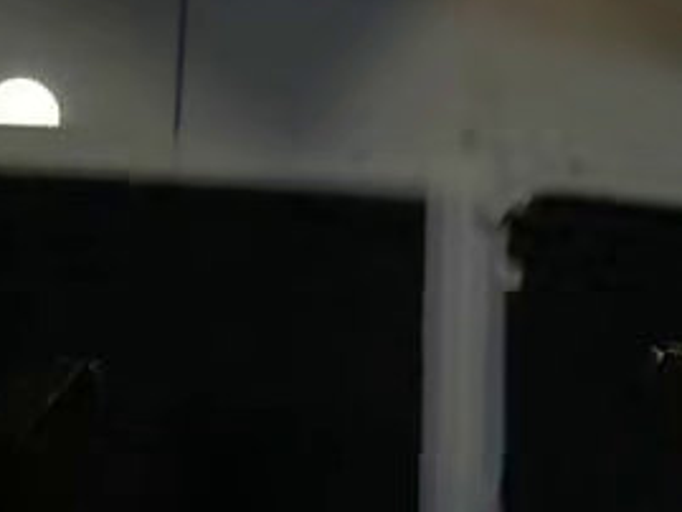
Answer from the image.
Compute the depth of the point at (166, 112) in camera coordinates.
a: 705 millimetres
b: 325 millimetres
=> a
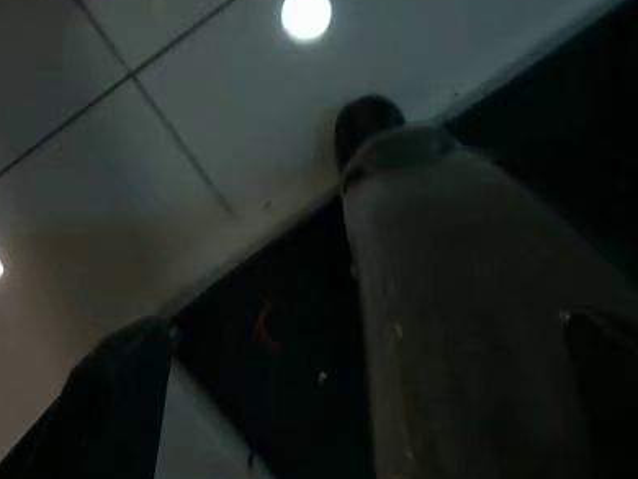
Compute the depth of the point at (246, 169) in camera coordinates.
a: 653 millimetres
b: 1276 millimetres
c: 2491 millimetres
d: 335 millimetres
=> a
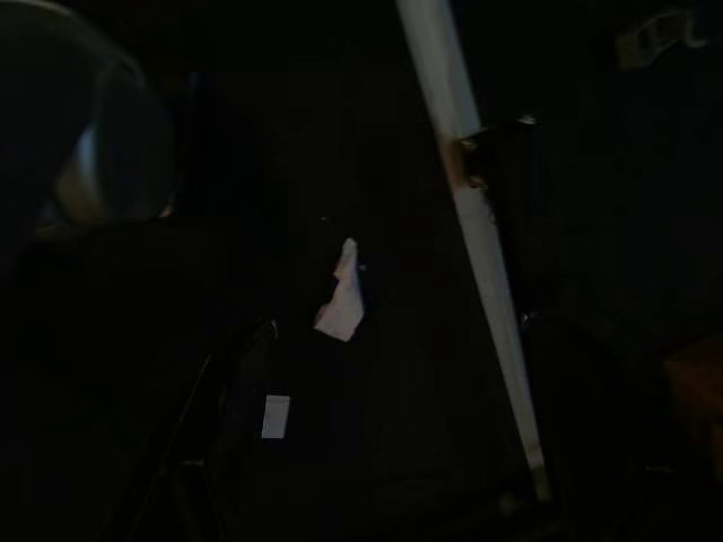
Compute the depth of the point at (153, 494) in camera coordinates.
a: 18 millimetres
b: 35 millimetres
c: 126 millimetres
d: 66 millimetres
=> d
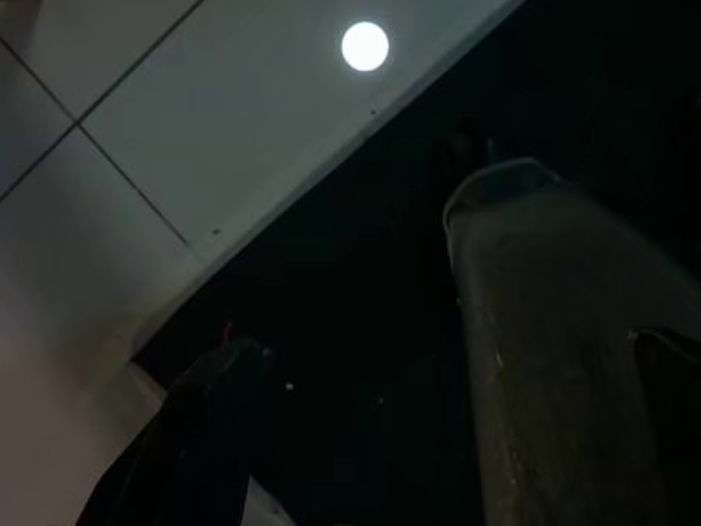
Compute the depth of the point at (222, 248) in camera coordinates.
a: 156 millimetres
b: 680 millimetres
c: 326 millimetres
=> b
